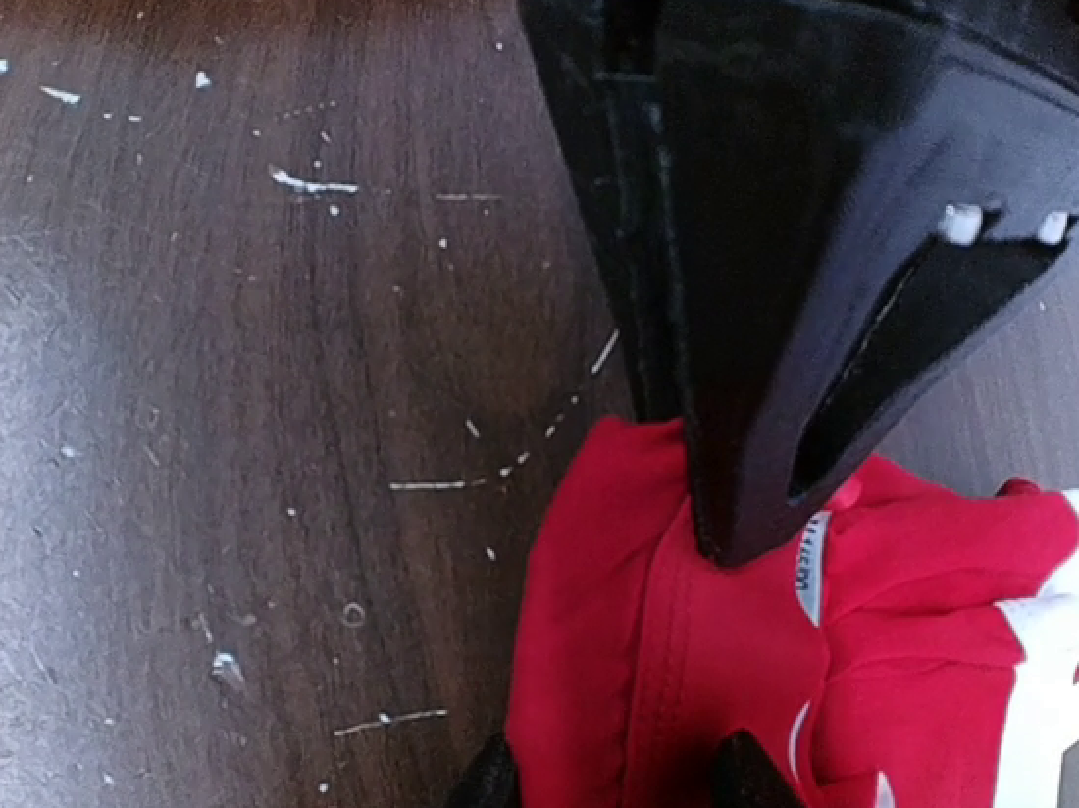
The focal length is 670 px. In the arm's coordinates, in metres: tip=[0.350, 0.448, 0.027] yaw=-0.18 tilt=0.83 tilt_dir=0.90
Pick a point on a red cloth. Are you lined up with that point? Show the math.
Red cloth: at (917, 656)
Spot straight below the gripper: (619, 764)
Gap right in the image ≈ 0.065 m
Gap up in the image ≈ 0.011 m
Image right, in the arm's axes = (cos(yaw), sin(yaw)) = (cos(-0.18), sin(-0.18)) = (0.984, -0.179)
Image up, in the arm's axes = (-sin(yaw), cos(yaw)) = (0.179, 0.984)
Move = gap right · image right + gap up · image up = 0.065 · (0.984, -0.179) + 0.011 · (0.179, 0.984) = (0.066, -0.001) m
Goal = tip + move = (0.350, 0.448) + (0.066, -0.001) = (0.416, 0.447) m
Length of the move = √(0.066² + (-0.001)²) = 0.066 m
Lined up (within 0.02 m)? 0.066 ≥ 0.02, so no
